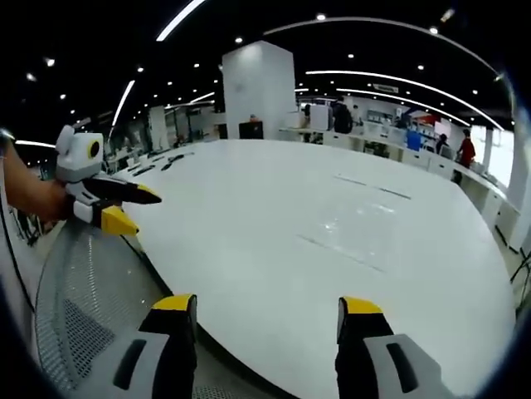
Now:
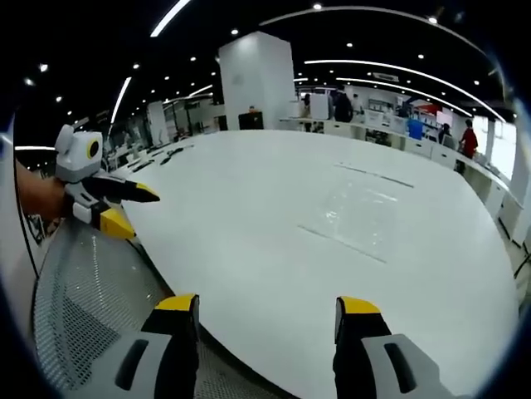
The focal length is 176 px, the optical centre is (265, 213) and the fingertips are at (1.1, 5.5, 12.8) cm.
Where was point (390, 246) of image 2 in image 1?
[388, 255]
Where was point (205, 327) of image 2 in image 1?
[202, 326]
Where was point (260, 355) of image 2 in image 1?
[261, 358]
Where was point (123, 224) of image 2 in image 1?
[125, 220]
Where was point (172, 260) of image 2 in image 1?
[174, 264]
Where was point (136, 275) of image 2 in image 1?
[135, 278]
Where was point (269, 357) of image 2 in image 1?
[270, 360]
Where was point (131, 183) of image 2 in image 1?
[132, 184]
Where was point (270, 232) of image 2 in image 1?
[271, 241]
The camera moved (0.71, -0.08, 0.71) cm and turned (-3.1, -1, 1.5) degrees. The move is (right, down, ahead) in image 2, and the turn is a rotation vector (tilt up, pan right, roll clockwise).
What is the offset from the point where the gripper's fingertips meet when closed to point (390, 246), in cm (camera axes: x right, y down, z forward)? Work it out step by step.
Same point in image 1: (388, 255)
Lens distortion: too large to triangulate
Depth ~ 23.7 cm
Right of the camera ~ 20.9 cm
Down from the camera ~ 5.5 cm
Offset = (right, down, depth) - fingertips = (20.9, 5.5, 23.7) - (1.1, 5.5, 12.8) = (19.8, 0.0, 10.9) cm
If I closed now, would that point be between the fingertips? no
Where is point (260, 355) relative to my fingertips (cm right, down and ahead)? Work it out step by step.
Same point in image 1: (261, 358)
Lens distortion: too large to triangulate
Depth ~ 13.6 cm
Right of the camera ~ -0.6 cm
Down from the camera ~ 14.5 cm
Offset = (right, down, depth) - fingertips = (-0.6, 14.5, 13.6) - (1.1, 5.5, 12.8) = (-1.7, 9.0, 0.8) cm
If I closed now, would that point be between the fingertips? no
